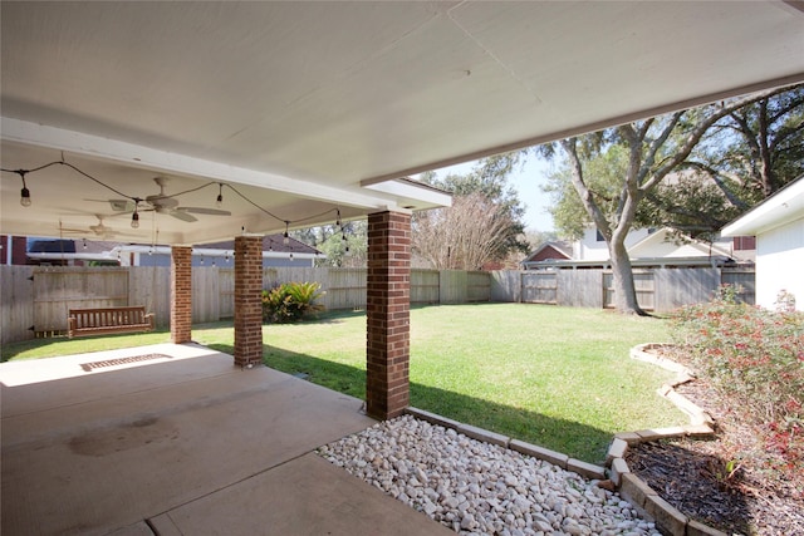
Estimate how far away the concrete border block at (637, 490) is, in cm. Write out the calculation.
Opposite edges: (623, 473), (651, 495)
Actual size ≈ 25.2 cm
Size in pixels = sqrt((651 - 623)^2 + (495 - 473)^2) = 36 px
Focal length ≈ 380 px
Distance from the camera = focal length * actual size / size in pixels = 380 * 25.2 / 36 = 266.0 cm
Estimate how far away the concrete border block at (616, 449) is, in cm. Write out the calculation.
Opposite edges: (619, 438), (607, 465)
Actual size ≈ 24.0 cm
Size in pixels = sqrt((619 - 607)^2 + (465 - 438)^2) = 30 px
Distance from the camera = focal length * actual size / size in pixels = 380 * 24.0 / 30 = 304.0 cm
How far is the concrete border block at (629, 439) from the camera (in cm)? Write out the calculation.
Opposite edges: (614, 436), (641, 438)
Actual size ≈ 24.5 cm
Size in pixels = sqrt((641 - 614)^2 + (438 - 436)^2) = 27 px
Distance from the camera = focal length * actual size / size in pixels = 380 * 24.5 / 27 = 344.8 cm
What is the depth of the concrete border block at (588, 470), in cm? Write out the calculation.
Opposite edges: (566, 464), (605, 475)
Actual size ≈ 32.2 cm
Size in pixels = sqrt((605 - 566)^2 + (475 - 464)^2) = 41 px
Distance from the camera = focal length * actual size / size in pixels = 380 * 32.2 / 41 = 298.4 cm
